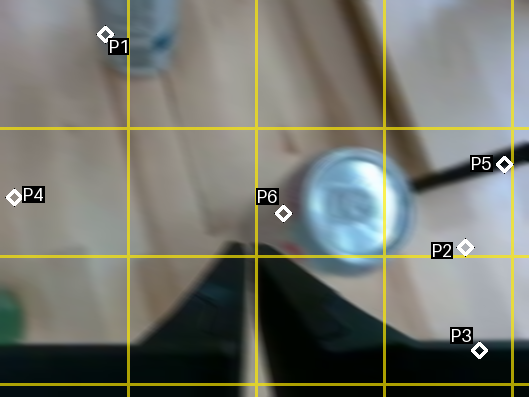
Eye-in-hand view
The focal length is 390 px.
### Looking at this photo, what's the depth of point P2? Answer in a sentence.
From the viewpoint of this photo, point P2 is 338 mm away.

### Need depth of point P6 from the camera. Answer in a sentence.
The estimated depth of point P6 from the camera is 195 mm.

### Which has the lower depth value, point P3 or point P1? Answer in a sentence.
From the camera's viewpoint, the closer of point P3 and point P1 is point P3.

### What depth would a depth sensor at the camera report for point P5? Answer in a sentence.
From where the picture was taken, point P5 is about 231 mm away.

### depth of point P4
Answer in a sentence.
Point P4 is at a depth of 260 mm.

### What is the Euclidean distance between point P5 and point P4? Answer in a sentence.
A string stretched from point P5 to point P4 would measure 313 mm.

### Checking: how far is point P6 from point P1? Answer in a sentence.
The actual distance between point P6 and point P1 is close to 171 mm.

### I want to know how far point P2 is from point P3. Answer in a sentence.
A straight line from point P2 to point P3 would be 335 mm long.

